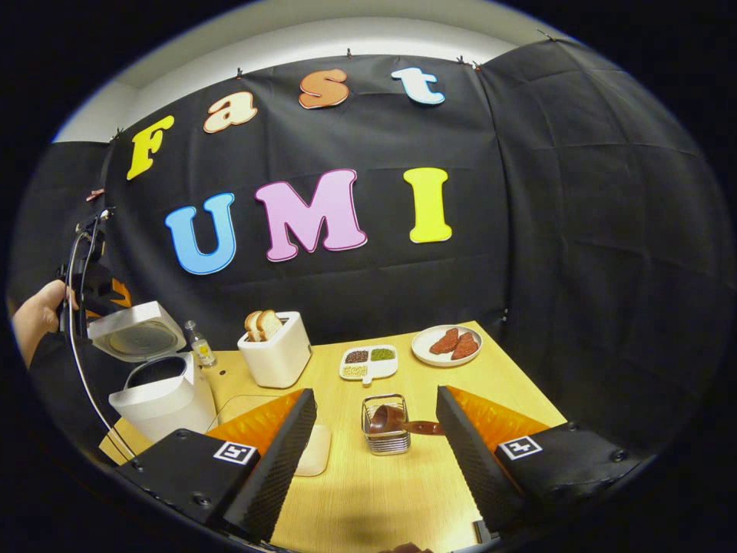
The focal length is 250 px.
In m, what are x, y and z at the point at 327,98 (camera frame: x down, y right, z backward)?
(-0.793, -0.165, -0.711)

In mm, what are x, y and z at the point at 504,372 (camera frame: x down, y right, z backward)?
(253, 317, -467)

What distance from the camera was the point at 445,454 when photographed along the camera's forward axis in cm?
29.1

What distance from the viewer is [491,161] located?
822 millimetres

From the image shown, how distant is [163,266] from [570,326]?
1578 millimetres

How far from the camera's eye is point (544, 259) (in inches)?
28.82

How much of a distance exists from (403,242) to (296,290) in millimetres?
420

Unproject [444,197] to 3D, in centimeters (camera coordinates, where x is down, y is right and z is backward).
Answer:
(-33.2, 27.8, -83.0)

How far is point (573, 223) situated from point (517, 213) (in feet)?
0.851

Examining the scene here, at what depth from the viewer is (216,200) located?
2.418 feet

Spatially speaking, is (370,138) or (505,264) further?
(505,264)

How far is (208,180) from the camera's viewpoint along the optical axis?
2.332 feet

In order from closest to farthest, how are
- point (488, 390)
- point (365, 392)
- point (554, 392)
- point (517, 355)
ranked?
point (488, 390) < point (365, 392) < point (554, 392) < point (517, 355)

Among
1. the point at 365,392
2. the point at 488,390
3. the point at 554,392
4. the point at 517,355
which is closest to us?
the point at 488,390

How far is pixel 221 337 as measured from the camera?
0.843 metres

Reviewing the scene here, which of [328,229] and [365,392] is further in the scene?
[328,229]

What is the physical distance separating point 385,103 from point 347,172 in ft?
1.297

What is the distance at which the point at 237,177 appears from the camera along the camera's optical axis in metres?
0.731

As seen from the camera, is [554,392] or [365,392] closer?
[365,392]

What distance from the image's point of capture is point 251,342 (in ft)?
1.790

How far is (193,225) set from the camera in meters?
0.740

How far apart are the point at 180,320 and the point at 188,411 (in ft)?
2.129

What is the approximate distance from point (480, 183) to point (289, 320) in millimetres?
885
